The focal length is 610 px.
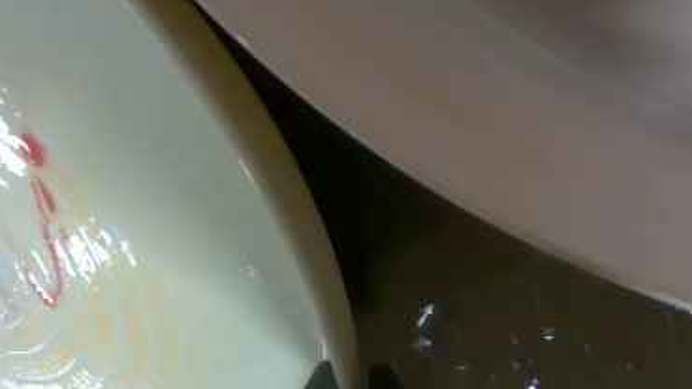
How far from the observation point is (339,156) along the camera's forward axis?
0.298 feet

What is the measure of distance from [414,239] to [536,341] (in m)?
0.025

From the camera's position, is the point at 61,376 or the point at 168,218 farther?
the point at 61,376

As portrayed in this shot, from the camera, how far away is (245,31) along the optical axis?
0.062m

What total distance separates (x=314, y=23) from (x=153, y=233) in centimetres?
5.3

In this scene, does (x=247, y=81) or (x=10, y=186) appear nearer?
(x=247, y=81)

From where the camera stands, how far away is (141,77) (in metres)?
0.085

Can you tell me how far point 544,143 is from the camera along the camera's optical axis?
0.207ft

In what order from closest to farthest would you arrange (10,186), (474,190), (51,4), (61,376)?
1. (474,190)
2. (51,4)
3. (10,186)
4. (61,376)

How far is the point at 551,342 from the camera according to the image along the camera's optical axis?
0.095 m

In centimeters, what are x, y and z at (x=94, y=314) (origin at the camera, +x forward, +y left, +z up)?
(11.8, 4.8, -2.3)

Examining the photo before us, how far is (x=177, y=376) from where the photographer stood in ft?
0.385

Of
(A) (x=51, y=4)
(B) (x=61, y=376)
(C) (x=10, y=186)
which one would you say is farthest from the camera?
(B) (x=61, y=376)

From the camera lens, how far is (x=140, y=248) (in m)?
0.103

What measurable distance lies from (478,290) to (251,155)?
41 millimetres

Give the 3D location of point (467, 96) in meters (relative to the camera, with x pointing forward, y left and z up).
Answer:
(0.064, -0.013, 0.010)

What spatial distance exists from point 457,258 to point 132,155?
0.052 meters

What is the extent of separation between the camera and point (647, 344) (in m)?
0.089

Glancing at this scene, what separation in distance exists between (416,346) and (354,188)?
1.28 inches

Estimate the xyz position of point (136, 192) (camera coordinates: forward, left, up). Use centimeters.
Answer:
(9.7, 3.3, 0.0)

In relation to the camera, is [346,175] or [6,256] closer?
[346,175]

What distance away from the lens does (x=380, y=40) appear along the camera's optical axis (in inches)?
2.50

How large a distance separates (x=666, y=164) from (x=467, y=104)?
0.072 feet
